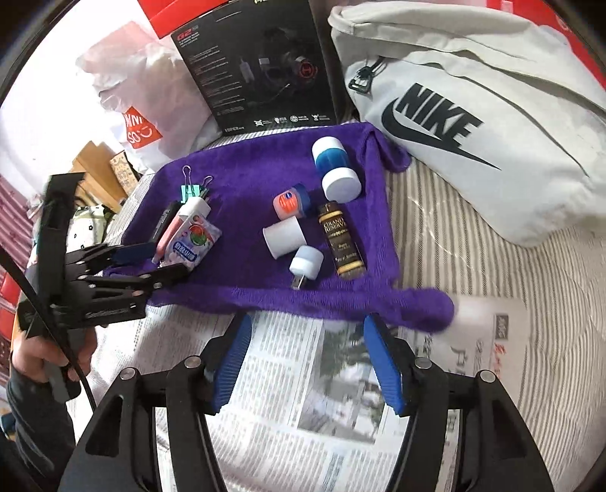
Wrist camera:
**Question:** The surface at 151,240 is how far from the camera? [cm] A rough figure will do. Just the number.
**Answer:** 26

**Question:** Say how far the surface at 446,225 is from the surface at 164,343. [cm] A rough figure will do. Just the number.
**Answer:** 31

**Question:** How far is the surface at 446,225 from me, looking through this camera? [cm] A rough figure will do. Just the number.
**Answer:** 20

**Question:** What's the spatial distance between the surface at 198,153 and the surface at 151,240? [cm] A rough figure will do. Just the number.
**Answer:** 15

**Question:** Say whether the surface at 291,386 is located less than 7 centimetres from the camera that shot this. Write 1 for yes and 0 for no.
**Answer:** 0

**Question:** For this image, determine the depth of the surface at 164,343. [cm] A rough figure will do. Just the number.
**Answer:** 20

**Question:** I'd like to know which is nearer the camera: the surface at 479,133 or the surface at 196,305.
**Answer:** surface at 479,133

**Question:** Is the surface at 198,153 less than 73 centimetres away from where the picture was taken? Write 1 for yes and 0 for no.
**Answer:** 1

